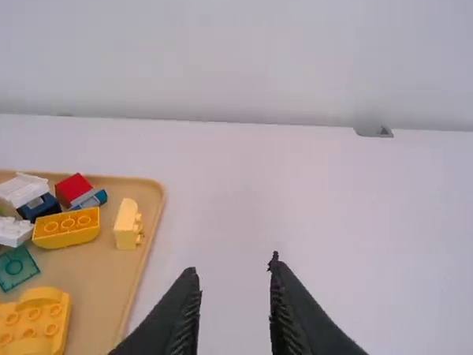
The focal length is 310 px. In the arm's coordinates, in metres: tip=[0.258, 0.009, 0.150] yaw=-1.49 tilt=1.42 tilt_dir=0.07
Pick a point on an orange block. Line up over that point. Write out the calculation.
Orange block: at (68, 229)
Spot straight below the gripper: below the image
Gap right in the image ≈ -0.170 m
Gap up in the image ≈ 0.172 m
Image right, in the arm's axes = (cos(yaw), sin(yaw)) = (cos(-1.49), sin(-1.49)) = (0.081, -0.997)
Image up, in the arm's axes = (-sin(yaw), cos(yaw)) = (0.997, 0.081)
Move = gap right · image right + gap up · image up = -0.170 · (0.081, -0.997) + 0.172 · (0.997, 0.081) = (0.158, 0.183) m
Goal = tip + move = (0.258, 0.009) + (0.158, 0.183) = (0.416, 0.192) m
Distance to move = √(0.158² + 0.183²) = 0.242 m
Lined up already (within 0.02 m)? 0.242 ≥ 0.02, so no
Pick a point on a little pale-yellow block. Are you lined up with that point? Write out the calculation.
Little pale-yellow block: at (125, 224)
Spot straight below the gripper: below the image
Gap right in the image ≈ -0.107 m
Gap up in the image ≈ 0.169 m
Image right, in the arm's axes = (cos(yaw), sin(yaw)) = (cos(-1.49), sin(-1.49)) = (0.081, -0.997)
Image up, in the arm's axes = (-sin(yaw), cos(yaw)) = (0.997, 0.081)
Move = gap right · image right + gap up · image up = -0.107 · (0.081, -0.997) + 0.169 · (0.997, 0.081) = (0.160, 0.120) m
Goal = tip + move = (0.258, 0.009) + (0.160, 0.120) = (0.418, 0.129) m
Distance to move = √(0.160² + 0.120²) = 0.200 m
Lined up (within 0.02 m)? 0.200 ≥ 0.02, so no
